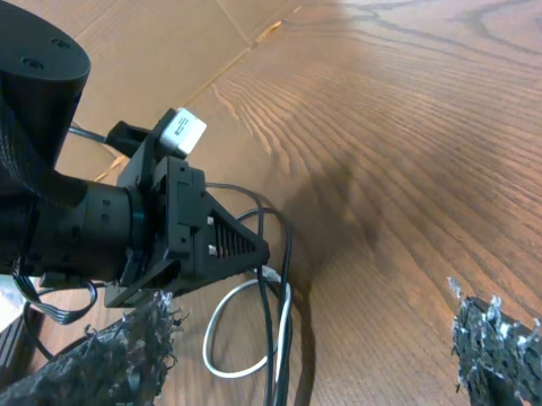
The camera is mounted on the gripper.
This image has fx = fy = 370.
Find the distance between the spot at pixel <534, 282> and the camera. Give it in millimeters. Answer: 171 mm
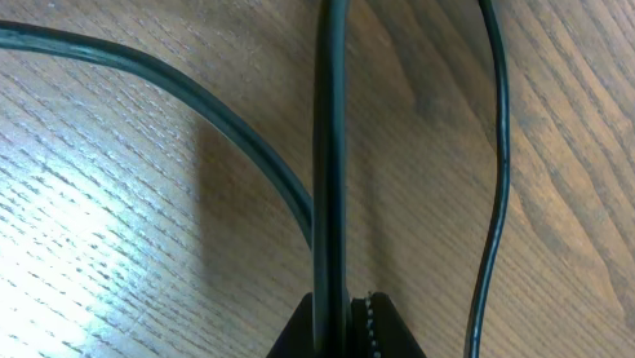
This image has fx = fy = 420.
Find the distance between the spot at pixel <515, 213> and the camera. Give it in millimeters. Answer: 171 mm
